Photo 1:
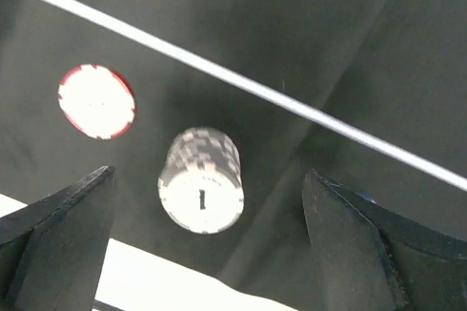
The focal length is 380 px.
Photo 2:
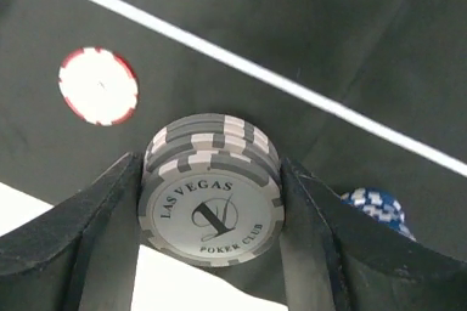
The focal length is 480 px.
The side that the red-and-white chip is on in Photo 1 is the left.
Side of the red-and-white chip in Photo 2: left.
